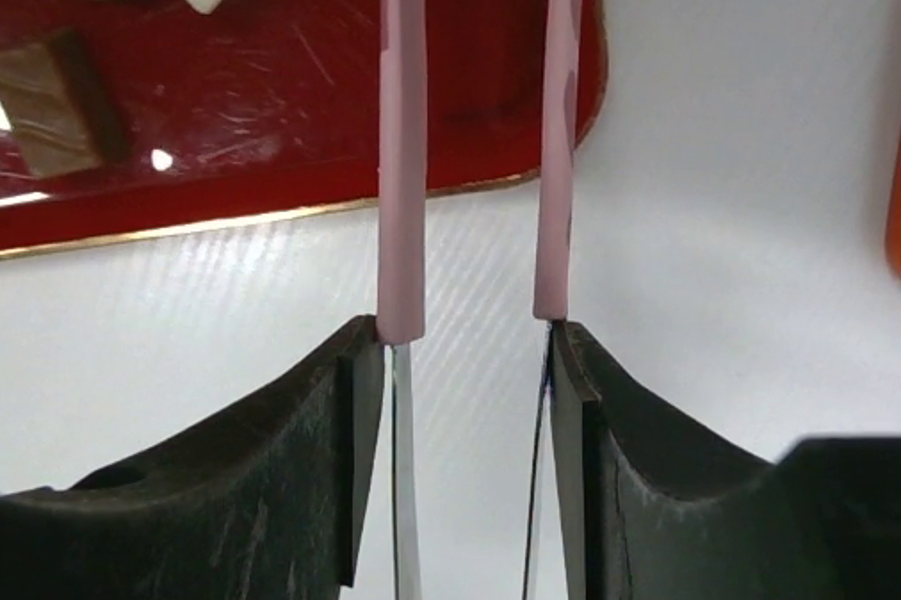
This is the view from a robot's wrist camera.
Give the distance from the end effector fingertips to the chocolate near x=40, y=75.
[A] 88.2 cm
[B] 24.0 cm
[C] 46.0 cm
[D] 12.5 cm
D

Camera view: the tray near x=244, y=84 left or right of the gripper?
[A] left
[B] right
A

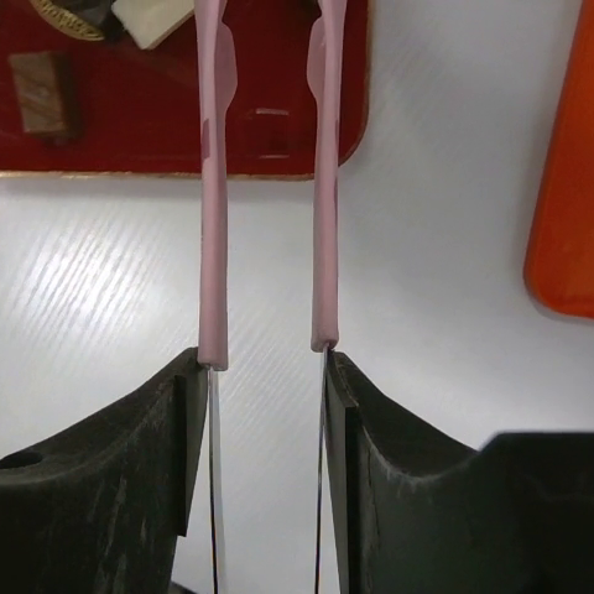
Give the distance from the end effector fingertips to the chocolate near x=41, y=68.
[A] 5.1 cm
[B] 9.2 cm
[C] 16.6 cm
C

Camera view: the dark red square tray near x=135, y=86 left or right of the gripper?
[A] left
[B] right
A

